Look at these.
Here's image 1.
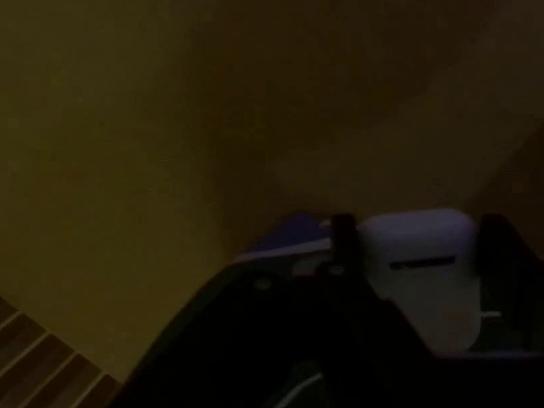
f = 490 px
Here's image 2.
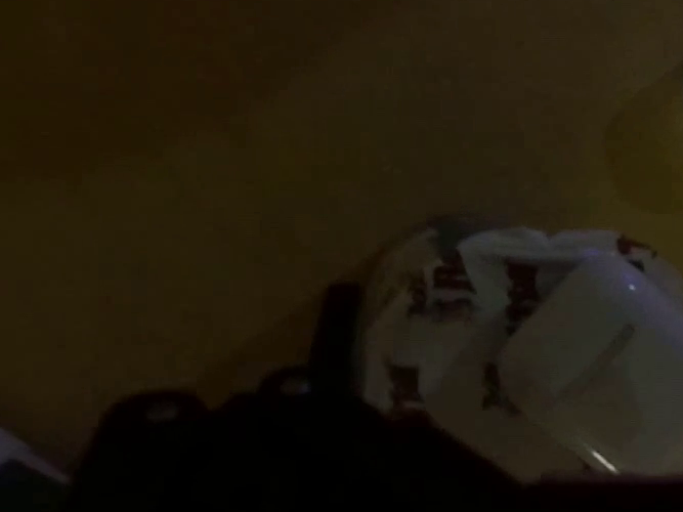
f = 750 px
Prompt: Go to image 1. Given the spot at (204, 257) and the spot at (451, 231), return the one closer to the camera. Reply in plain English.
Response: The nearer one is the spot at (451, 231).

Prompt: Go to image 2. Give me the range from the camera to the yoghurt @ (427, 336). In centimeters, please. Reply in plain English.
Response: It's roughly 18.4 centimeters from the lens.

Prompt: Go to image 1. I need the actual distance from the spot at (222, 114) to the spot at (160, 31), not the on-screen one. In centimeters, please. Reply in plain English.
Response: I'd say 6.5 centimeters.

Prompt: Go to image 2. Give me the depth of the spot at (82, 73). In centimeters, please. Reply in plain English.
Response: I'd estimate 24.4 centimeters.

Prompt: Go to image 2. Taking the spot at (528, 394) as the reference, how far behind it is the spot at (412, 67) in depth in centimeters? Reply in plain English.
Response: By about 6.6 centimeters.

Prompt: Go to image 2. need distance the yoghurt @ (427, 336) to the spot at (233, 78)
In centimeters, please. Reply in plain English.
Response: I get 11.4 centimeters.

